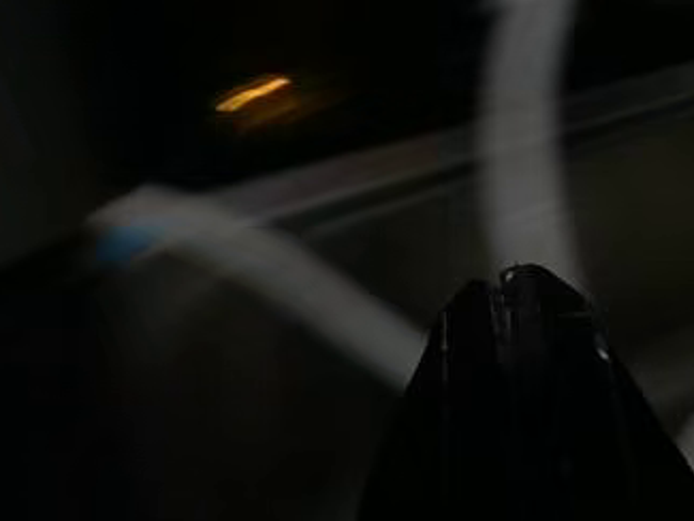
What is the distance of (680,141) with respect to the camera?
1.411 ft

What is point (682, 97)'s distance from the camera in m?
0.423

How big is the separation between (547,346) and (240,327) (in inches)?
10.90

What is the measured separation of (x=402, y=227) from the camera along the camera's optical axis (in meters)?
0.382

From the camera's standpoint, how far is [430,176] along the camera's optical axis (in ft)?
1.267

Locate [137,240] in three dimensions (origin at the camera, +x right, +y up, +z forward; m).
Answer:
(-0.078, 0.008, 0.340)

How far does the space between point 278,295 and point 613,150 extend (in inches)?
7.17

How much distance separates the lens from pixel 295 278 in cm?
36.3

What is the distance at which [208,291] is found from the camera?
34.9 centimetres

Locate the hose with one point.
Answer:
(556,1)

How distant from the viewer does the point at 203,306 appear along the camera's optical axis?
0.348m

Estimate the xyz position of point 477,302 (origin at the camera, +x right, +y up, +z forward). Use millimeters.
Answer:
(14, -5, 96)

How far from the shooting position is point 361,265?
379 millimetres
